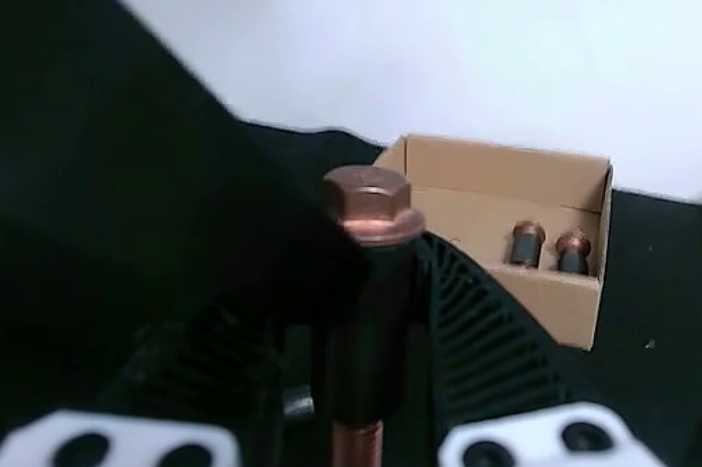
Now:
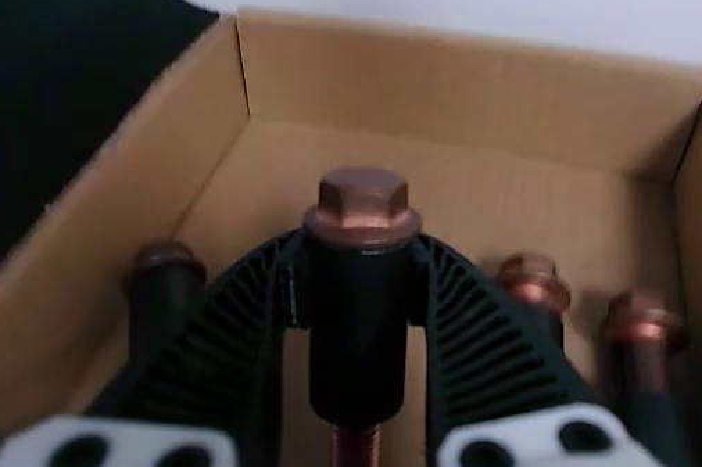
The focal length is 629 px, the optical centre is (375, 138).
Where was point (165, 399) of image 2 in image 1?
on the gripper
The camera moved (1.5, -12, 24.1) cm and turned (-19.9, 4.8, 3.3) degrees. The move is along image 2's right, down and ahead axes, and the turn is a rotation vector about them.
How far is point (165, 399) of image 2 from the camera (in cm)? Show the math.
Match in image 1: it moves with the camera, so can't triangulate
Depth: about 8.3 cm
